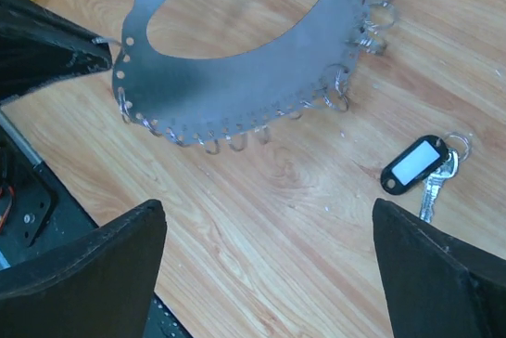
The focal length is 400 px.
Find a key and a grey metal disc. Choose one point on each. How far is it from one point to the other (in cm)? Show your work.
Key: at (444, 174), depth ≈ 25.2 cm
Grey metal disc: at (208, 99), depth ≈ 24.5 cm
Gap in the image plane ≈ 15.5 cm
Depth gap = 25.2 - 24.5 = 0.7 cm
Total distance = √(gap in the image plane² + depth gap²) = √(15.5² + 0.7²) = 15.5 cm
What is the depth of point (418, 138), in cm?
25.8
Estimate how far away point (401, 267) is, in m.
0.11
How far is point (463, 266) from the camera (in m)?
0.08
